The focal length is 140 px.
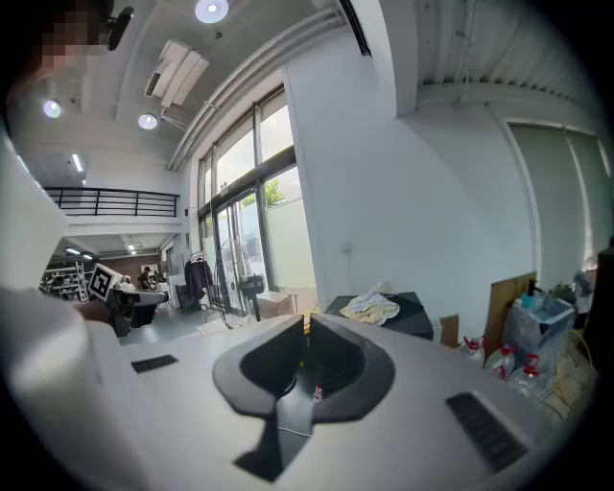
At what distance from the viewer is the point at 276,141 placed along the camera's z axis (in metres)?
2.115

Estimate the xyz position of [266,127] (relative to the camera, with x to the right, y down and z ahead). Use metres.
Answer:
(-0.773, -2.235, 2.258)

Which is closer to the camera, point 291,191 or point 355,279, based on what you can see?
point 355,279

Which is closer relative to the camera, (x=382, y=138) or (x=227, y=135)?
(x=382, y=138)

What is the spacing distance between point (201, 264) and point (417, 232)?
12.022 ft

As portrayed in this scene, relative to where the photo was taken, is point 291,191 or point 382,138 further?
point 291,191

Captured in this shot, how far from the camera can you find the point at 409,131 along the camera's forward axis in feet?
3.161

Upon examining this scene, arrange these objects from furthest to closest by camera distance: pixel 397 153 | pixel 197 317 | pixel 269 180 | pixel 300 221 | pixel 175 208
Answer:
pixel 175 208 → pixel 197 317 → pixel 269 180 → pixel 300 221 → pixel 397 153

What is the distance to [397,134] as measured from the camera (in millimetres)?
1018

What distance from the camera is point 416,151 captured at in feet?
3.148

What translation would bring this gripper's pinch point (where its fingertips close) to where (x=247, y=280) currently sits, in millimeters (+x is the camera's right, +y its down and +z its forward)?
(-461, 236, 980)

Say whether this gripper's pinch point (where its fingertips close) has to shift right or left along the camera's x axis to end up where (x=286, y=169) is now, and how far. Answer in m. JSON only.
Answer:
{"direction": "left", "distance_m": 0.298}

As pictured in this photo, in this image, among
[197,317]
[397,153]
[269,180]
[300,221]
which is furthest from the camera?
[197,317]

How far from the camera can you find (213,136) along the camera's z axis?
9.750 ft

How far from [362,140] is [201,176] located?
14.488ft

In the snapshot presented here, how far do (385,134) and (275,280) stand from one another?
7.619 ft

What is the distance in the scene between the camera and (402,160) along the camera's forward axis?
1.034m

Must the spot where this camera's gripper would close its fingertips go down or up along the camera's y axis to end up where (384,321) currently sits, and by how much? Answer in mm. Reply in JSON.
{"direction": "down", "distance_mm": 327}

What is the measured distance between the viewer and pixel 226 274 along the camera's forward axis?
2.771 metres

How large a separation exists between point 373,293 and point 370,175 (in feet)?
3.356

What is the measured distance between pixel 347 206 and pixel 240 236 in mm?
2111

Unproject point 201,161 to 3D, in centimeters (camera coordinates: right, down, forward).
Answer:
(-326.1, -257.6, 355.4)

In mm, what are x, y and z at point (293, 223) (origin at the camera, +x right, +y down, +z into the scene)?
(-193, -285, 2004)

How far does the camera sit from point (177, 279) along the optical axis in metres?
3.150

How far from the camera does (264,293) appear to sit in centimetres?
195.8

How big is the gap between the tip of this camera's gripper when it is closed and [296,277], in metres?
1.947

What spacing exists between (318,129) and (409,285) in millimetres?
1849
